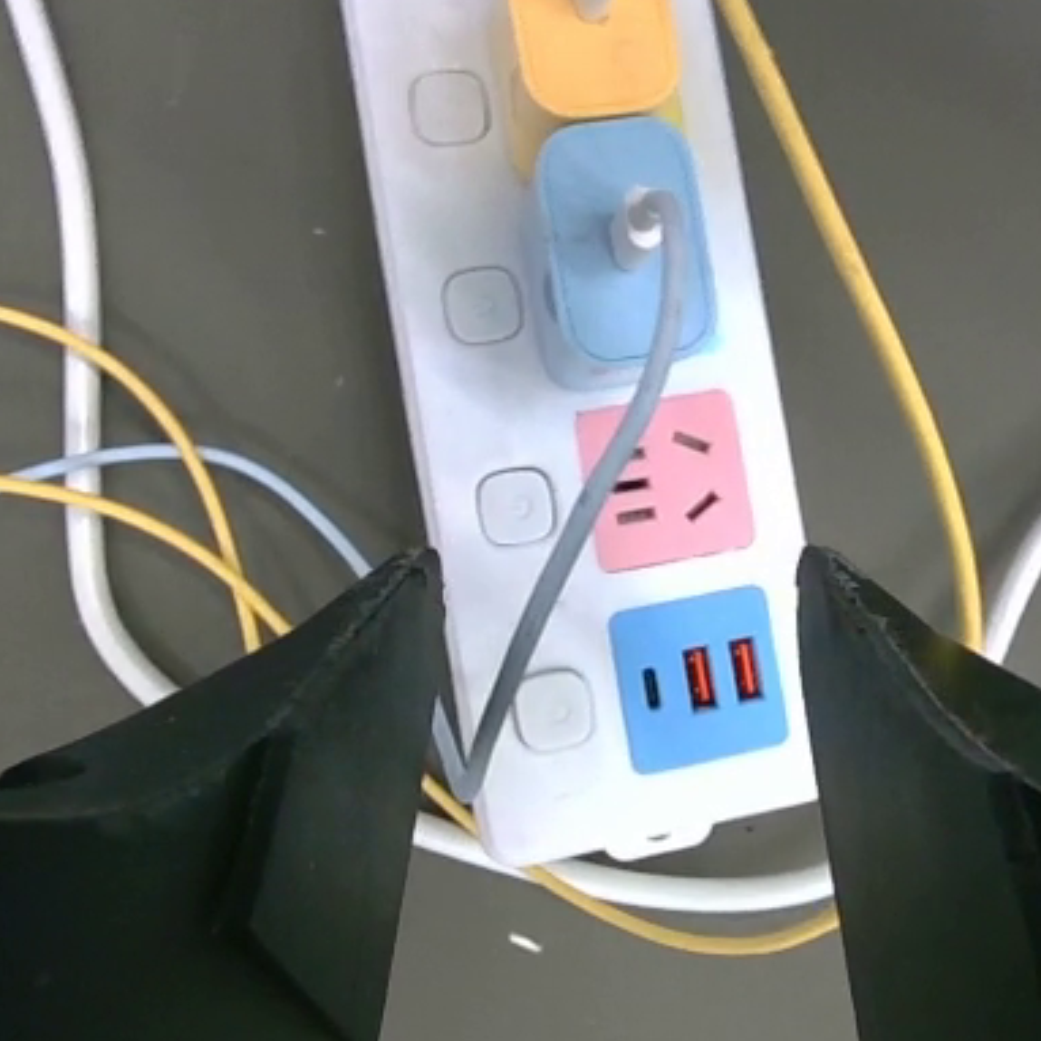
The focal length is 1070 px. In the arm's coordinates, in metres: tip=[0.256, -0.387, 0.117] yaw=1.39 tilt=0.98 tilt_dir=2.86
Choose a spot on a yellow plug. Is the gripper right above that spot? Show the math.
Yellow plug: pixel (580, 69)
Where the gripper would land: (569, 568)
Offset right in the picture ≈ -0.003 m
Offset up in the picture ≈ 0.084 m
Picture right, in the arm's axes = (cos(yaw), sin(yaw)) = (cos(1.39), sin(1.39)) = (0.180, 0.984)
Picture up, in the arm's axes = (-sin(yaw), cos(yaw)) = (-0.984, 0.180)
Move = offset right · picture right + offset up · picture up = -0.003 · (0.180, 0.984) + 0.084 · (-0.984, 0.180) = (-0.083, 0.012) m
Target = tip + move = (0.256, -0.387) + (-0.083, 0.012) = (0.173, -0.375) m
Length of the move = √((-0.083)² + 0.012²) = 0.084 m
Lined up (within 0.02 m)? 0.084 ≥ 0.02, so no
